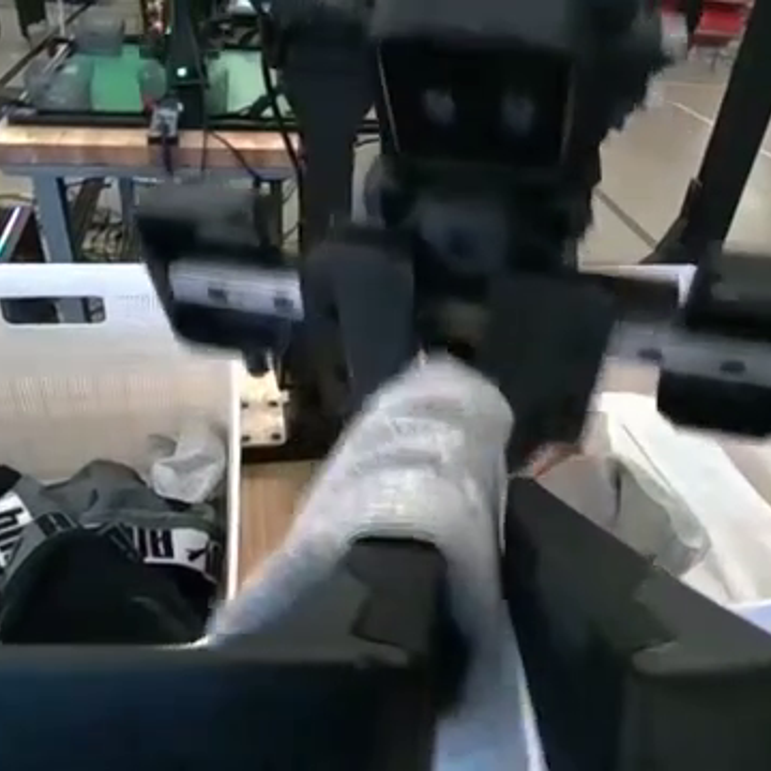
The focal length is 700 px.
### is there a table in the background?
yes, there's one with a wooden top at the upper left.

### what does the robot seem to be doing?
sorting laundry

### Lining up with the grey garment at (412, 510) — what's the left/right and up/down move for the gripper, in cm?
1.1 left / 1.1 up

### What is the distance between the camera and the grey garment at (412, 510), in cm? Just the number.
8.8

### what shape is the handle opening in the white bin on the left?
it's a wide rectangle with rounded corners.

